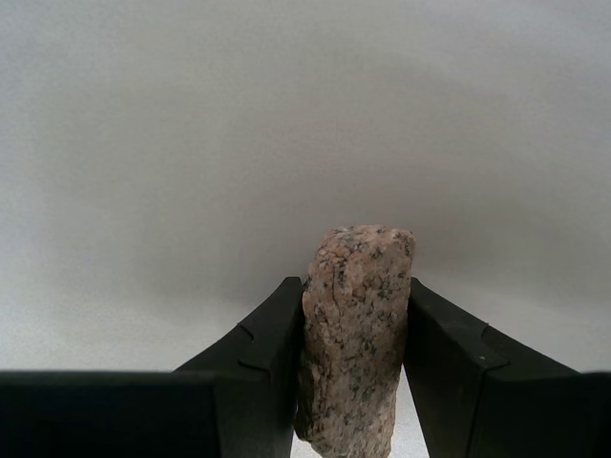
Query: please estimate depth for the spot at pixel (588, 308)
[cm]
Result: Around 12.2 centimetres.
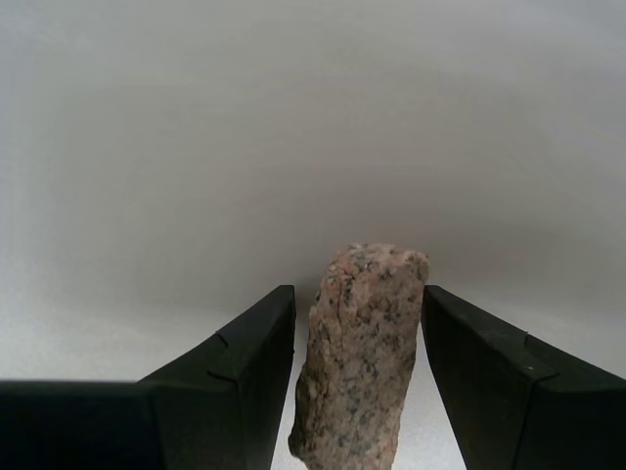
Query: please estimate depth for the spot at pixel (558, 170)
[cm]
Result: Around 12.0 centimetres.
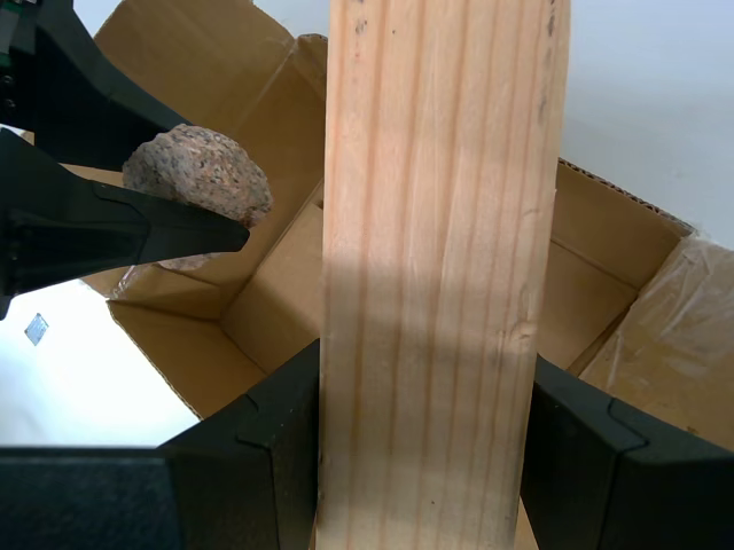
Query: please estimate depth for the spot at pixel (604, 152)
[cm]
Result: Around 29.0 centimetres.
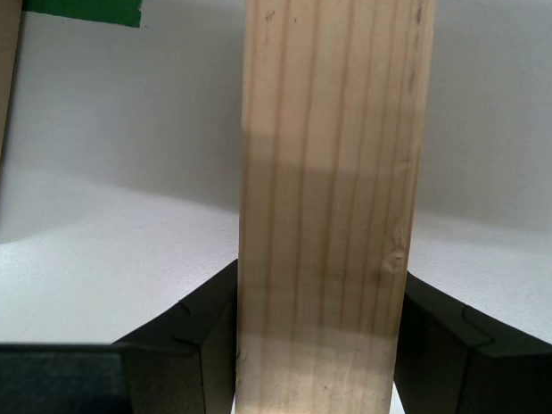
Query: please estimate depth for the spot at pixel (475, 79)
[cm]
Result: Around 12.3 centimetres.
